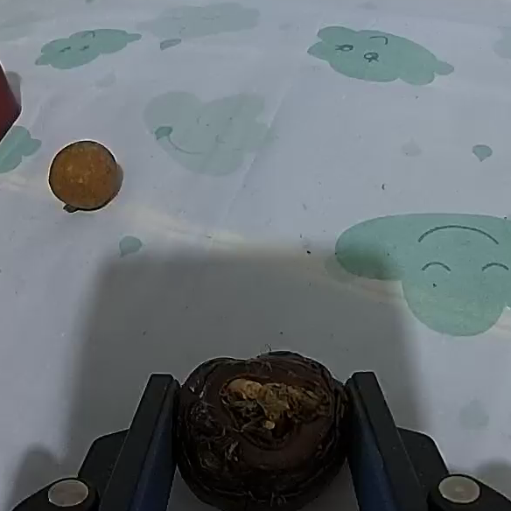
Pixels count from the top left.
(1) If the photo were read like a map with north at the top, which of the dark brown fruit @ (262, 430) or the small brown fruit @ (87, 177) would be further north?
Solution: the small brown fruit
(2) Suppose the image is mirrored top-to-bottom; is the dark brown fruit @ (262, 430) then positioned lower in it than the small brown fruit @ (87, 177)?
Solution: no
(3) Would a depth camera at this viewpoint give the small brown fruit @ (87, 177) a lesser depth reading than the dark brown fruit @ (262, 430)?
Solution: no
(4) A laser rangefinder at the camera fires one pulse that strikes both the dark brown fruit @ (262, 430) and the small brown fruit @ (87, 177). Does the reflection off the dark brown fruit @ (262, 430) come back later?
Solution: no
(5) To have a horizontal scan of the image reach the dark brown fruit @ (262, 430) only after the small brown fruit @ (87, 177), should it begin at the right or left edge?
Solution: left
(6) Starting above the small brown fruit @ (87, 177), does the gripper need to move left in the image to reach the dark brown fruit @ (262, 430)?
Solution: no
